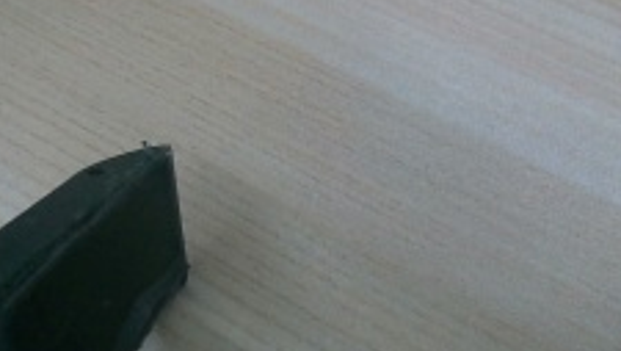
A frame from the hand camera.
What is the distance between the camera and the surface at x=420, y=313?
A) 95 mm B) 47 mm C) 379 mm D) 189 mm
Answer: A
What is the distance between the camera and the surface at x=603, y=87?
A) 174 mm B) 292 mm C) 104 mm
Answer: C
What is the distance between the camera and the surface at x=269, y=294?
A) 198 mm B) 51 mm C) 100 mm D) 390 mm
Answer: C
